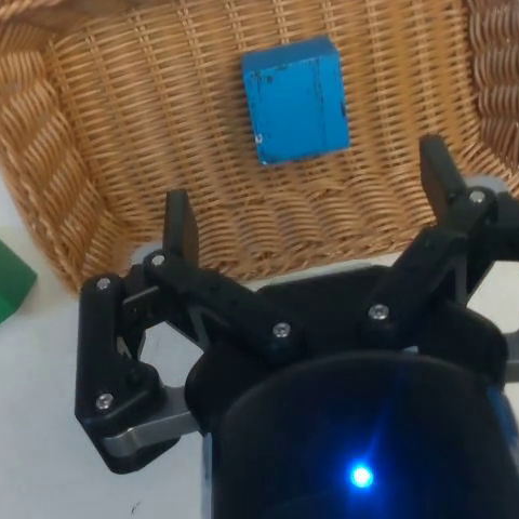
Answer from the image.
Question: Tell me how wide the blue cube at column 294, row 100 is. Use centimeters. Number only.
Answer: 5.0

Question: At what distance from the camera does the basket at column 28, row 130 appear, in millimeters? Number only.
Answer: 374

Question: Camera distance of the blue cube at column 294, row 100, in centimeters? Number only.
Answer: 34.2

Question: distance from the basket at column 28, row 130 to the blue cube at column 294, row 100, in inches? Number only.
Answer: 5.9

